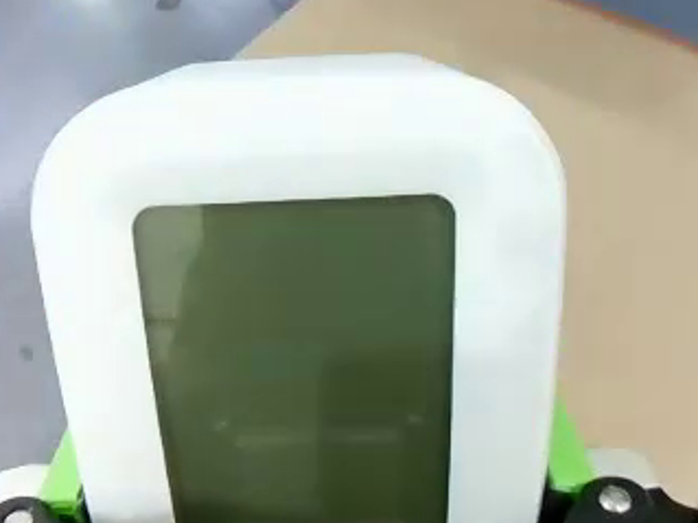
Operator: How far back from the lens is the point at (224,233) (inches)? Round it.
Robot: 4in
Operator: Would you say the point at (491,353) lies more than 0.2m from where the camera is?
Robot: no
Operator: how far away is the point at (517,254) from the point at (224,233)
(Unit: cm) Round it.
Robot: 4cm
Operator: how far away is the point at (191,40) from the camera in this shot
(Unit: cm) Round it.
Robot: 203cm
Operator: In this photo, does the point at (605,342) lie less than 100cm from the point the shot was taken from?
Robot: yes
